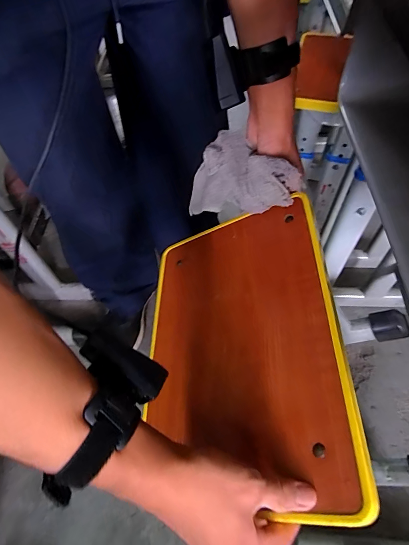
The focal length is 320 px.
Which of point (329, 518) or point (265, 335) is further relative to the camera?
point (265, 335)

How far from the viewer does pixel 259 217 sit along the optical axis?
1.412 ft

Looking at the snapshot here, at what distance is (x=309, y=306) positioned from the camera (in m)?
0.33

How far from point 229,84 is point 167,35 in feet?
0.48

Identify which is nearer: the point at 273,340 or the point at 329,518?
the point at 329,518

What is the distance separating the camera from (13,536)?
62.1 cm

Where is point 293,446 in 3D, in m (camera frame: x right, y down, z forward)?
(0.077, 0.151, 0.279)

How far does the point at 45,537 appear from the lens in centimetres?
63.1

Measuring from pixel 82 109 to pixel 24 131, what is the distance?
0.09 m

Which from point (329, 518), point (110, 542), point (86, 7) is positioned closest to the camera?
point (329, 518)

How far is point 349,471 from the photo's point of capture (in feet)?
0.81

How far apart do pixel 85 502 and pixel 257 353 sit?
567mm

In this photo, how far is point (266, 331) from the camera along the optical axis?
34.7 centimetres

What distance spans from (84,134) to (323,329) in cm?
41.6

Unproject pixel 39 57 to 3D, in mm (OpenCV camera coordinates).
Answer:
(-190, -248, 371)

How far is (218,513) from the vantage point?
223mm

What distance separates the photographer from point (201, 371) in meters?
0.37

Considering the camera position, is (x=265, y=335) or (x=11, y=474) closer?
(x=265, y=335)

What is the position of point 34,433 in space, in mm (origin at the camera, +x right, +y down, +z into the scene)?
(-90, 85, 171)

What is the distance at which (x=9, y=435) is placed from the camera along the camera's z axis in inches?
6.52

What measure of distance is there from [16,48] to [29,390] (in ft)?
1.26

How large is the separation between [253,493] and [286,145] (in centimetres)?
34.7

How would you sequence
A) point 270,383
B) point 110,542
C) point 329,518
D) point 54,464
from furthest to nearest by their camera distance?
1. point 110,542
2. point 270,383
3. point 329,518
4. point 54,464
